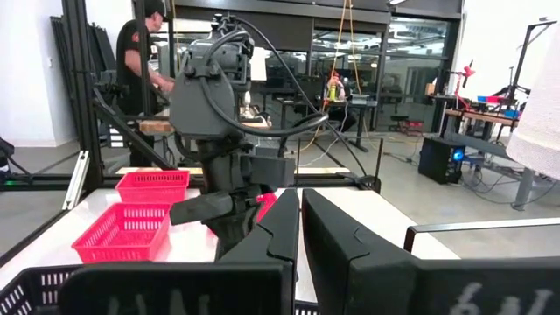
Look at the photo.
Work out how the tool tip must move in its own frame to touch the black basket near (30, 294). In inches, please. Left: 12.6 inches, down: 9.0 inches and forward: 6.8 inches
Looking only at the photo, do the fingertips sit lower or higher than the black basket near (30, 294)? Higher
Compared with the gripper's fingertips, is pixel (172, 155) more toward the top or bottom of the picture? Top
